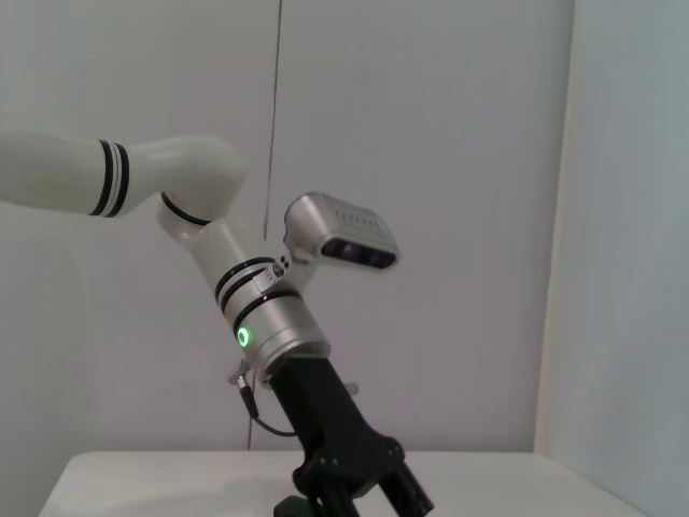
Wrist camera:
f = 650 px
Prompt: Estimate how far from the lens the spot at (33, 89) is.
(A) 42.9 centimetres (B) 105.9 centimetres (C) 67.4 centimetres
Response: (C) 67.4 centimetres

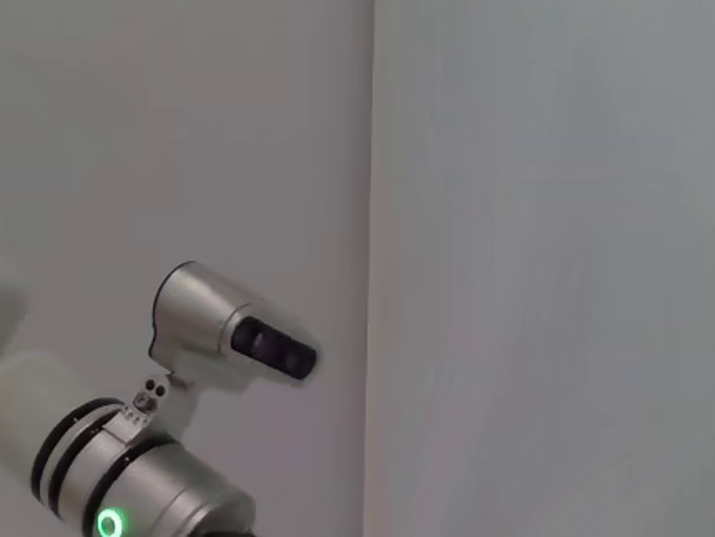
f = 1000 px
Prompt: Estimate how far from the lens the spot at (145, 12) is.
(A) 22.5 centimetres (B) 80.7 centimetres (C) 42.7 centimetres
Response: (B) 80.7 centimetres

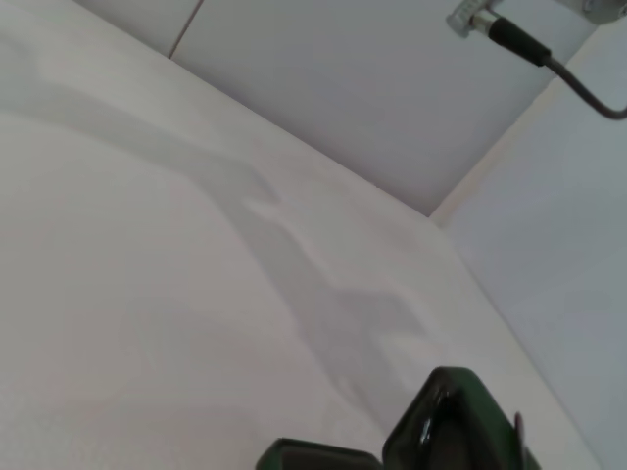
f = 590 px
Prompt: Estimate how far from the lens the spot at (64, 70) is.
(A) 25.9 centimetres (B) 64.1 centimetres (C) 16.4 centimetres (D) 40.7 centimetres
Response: (D) 40.7 centimetres

